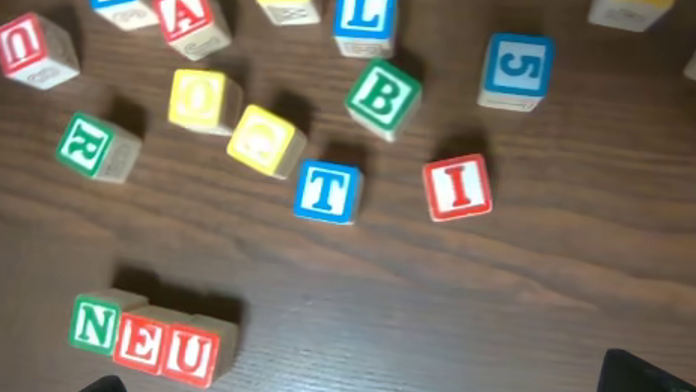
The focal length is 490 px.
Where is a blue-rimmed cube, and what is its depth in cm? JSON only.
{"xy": [365, 20], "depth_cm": 25.4}
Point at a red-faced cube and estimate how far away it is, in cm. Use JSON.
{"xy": [455, 177], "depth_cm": 24.6}
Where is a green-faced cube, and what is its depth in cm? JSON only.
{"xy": [381, 103], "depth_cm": 25.2}
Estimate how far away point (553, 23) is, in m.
0.267
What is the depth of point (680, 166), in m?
0.256
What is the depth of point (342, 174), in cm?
25.5
